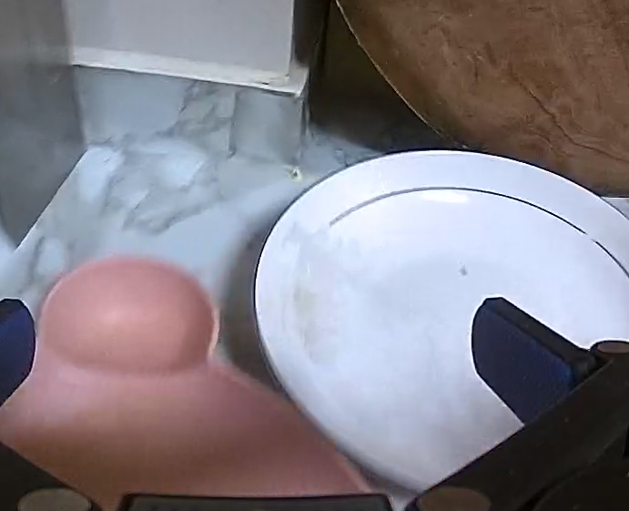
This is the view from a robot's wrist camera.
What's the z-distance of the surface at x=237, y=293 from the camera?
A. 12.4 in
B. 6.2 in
A. 12.4 in
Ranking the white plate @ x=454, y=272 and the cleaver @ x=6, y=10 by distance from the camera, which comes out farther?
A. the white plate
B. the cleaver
A. the white plate
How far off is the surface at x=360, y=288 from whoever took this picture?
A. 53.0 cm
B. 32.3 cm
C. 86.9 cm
B. 32.3 cm
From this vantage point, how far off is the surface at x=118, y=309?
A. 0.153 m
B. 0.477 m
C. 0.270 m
C. 0.270 m
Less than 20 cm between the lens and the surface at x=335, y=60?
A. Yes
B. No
B. No
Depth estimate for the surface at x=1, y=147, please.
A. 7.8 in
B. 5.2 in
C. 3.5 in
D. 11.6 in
D. 11.6 in
